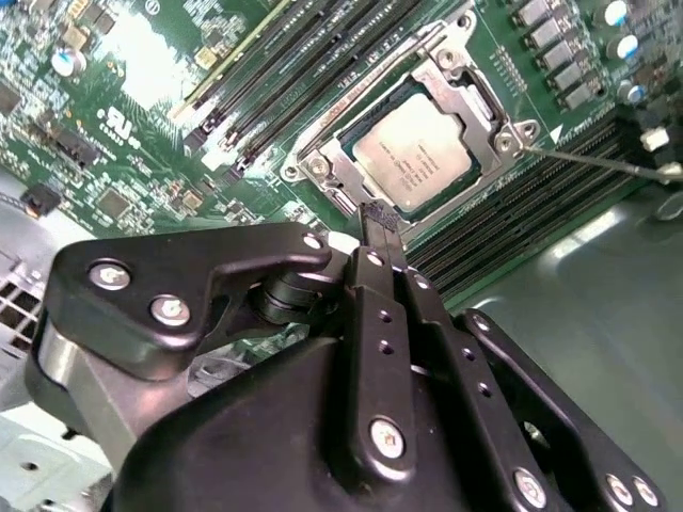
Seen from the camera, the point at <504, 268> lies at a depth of 22.6 centimetres.
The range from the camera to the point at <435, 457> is 7.5 centimetres.
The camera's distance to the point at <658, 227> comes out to 19.2 centimetres.
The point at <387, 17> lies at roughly 16.2 centimetres from the camera.
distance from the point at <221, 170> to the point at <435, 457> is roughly 15.4 centimetres
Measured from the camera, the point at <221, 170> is 19.0 centimetres away.
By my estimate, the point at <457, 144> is 18.3 centimetres from the camera.
